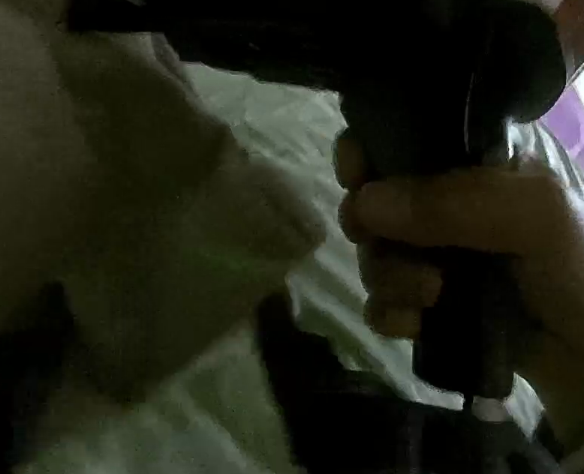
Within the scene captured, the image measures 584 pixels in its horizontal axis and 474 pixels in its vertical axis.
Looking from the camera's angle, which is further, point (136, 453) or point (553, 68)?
point (136, 453)

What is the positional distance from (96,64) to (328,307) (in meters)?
0.141

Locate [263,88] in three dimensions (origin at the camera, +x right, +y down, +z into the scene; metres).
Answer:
(-0.015, -0.087, 0.266)

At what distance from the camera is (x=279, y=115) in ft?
0.858

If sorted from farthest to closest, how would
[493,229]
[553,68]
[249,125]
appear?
[249,125], [493,229], [553,68]

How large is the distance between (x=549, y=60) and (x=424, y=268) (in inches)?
2.92

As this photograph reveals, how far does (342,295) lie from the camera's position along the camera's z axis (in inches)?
8.53

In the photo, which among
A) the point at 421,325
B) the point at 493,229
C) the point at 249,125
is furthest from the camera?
the point at 249,125

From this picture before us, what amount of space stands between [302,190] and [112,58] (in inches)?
4.67

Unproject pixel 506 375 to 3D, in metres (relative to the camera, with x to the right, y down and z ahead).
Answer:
(0.076, 0.048, 0.144)

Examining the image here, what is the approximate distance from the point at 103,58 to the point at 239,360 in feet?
0.412

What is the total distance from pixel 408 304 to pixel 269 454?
0.243ft

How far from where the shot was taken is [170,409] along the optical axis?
153mm

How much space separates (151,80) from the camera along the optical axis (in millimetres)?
156

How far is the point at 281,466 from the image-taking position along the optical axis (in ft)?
0.537

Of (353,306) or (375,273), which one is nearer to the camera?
(375,273)

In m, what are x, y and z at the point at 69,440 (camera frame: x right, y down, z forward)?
(-0.065, 0.067, 0.126)

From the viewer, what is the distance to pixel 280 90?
0.897ft

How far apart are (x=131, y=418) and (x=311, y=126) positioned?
0.631ft

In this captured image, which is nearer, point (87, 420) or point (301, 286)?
point (87, 420)

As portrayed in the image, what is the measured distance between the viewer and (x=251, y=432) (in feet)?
0.540

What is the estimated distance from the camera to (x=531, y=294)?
0.137 metres

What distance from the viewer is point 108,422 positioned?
137mm
